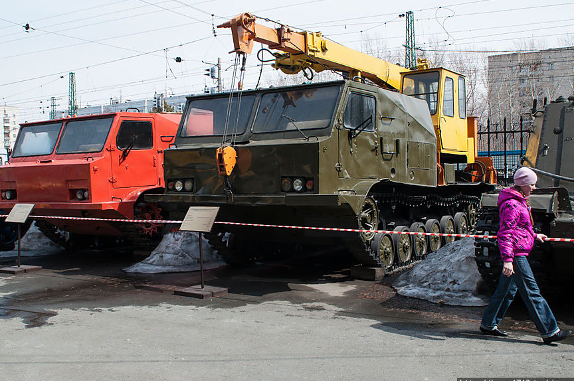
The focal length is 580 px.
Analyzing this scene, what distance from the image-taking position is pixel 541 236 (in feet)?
18.2

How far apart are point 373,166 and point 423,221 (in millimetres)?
2589

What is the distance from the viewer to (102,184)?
33.6 feet

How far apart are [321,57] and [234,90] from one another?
2231 mm

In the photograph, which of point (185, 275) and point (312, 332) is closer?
point (312, 332)

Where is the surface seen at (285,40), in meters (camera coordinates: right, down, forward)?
(-0.03, -2.52, 9.75)

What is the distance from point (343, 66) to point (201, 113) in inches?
128

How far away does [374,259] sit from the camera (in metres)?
8.51

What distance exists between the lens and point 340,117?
8015 mm

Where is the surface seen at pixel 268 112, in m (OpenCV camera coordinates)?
(-0.28, -1.17, 8.73)

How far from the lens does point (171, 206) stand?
8877 millimetres

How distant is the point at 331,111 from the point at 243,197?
1717 millimetres

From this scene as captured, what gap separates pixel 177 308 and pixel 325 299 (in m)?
1.89

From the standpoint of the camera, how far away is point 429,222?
10.6 metres

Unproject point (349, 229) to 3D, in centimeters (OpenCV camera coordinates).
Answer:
(83, 52, 783)

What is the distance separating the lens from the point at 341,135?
7984 millimetres

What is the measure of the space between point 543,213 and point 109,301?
5329mm

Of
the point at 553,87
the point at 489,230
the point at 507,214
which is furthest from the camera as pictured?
the point at 553,87

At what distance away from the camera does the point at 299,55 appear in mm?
10428

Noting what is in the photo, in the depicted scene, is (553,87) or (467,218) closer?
(467,218)

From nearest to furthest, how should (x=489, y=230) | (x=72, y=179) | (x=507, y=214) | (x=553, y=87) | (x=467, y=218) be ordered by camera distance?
(x=507, y=214), (x=489, y=230), (x=72, y=179), (x=467, y=218), (x=553, y=87)

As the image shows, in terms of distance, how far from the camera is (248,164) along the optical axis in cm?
807
